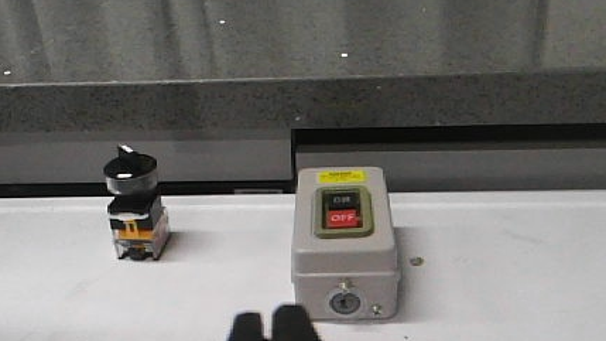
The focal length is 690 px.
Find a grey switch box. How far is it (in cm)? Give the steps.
Pixel: (345, 272)
Opposite edges: (293, 244), (394, 244)
Apparent span = 394 - 293 = 101 px
Actual span ~ 5.6 cm
Distance = focal length * actual span / apparent span = 690 * 5.6 / 101 = 38.3 cm
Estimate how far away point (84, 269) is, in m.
0.47
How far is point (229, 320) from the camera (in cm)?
40.8
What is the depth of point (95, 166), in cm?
55.1
